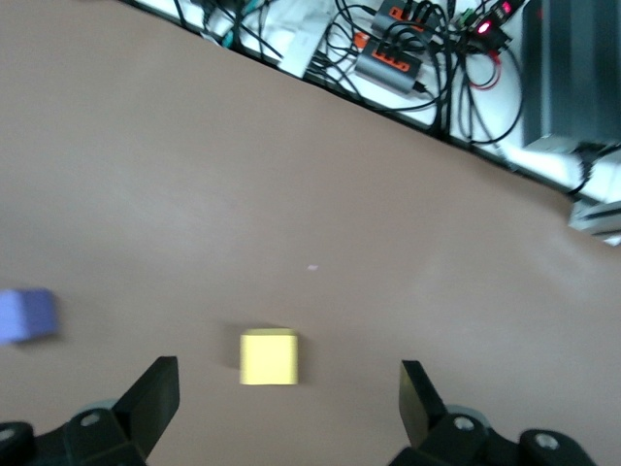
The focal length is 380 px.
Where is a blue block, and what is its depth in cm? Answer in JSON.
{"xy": [26, 310], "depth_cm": 47.1}
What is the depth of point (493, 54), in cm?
58.7
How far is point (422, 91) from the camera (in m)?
0.578
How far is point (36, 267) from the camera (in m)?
0.521
